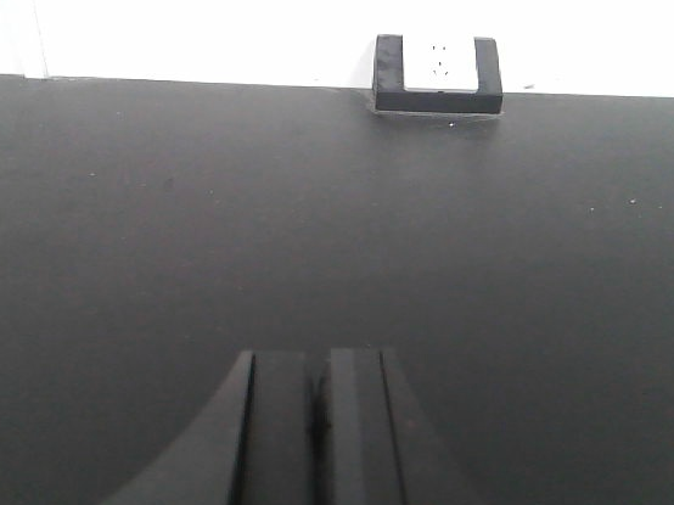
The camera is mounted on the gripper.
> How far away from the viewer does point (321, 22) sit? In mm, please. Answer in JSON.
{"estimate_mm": 741}
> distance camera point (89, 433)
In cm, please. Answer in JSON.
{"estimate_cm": 28}
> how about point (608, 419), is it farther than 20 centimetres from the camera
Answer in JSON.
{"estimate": true}
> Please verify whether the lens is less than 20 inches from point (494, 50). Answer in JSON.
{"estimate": false}
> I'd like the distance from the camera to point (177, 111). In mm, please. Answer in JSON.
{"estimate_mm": 682}
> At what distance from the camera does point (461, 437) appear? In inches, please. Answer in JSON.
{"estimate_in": 11}
